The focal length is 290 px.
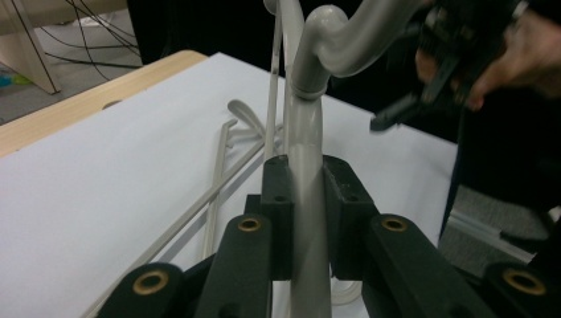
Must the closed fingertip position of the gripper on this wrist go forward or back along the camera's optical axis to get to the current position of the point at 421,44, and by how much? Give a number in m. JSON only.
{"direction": "forward", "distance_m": 0.144}

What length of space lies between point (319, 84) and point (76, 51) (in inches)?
87.08

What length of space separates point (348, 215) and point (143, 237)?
11.36 inches

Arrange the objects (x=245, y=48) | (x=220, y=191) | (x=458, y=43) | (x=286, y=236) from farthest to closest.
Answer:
(x=245, y=48)
(x=220, y=191)
(x=458, y=43)
(x=286, y=236)

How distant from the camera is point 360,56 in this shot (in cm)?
7.2

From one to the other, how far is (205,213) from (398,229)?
0.29 meters

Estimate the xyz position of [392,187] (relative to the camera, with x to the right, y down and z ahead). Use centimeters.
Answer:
(15.6, 4.0, 40.0)

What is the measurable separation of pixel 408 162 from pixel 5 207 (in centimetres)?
51.3

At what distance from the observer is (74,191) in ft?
1.09

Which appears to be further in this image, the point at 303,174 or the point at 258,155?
the point at 258,155

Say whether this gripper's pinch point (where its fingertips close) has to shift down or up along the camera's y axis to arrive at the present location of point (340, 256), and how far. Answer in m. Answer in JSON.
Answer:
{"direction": "down", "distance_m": 0.019}

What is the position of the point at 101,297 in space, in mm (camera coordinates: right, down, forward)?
(-162, 125, 258)

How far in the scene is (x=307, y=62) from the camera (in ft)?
0.31

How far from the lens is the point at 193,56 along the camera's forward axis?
2.089 feet

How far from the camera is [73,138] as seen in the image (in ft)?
1.28

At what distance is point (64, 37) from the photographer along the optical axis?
1.87 meters

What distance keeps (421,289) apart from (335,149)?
0.40m

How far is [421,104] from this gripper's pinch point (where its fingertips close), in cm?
16.6

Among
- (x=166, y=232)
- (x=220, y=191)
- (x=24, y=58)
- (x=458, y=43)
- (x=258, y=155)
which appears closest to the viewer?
(x=458, y=43)

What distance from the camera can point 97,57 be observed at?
68.88 inches

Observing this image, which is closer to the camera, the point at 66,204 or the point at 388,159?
the point at 66,204

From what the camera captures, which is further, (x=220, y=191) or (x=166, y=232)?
(x=220, y=191)

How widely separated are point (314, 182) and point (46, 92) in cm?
191.3

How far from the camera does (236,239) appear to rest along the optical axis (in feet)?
0.21

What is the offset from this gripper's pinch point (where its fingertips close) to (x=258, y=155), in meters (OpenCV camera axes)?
(-0.041, -0.012, 0.301)

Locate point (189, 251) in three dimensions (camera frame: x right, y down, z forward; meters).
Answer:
(-0.095, 0.096, 0.300)

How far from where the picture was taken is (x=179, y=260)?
291mm
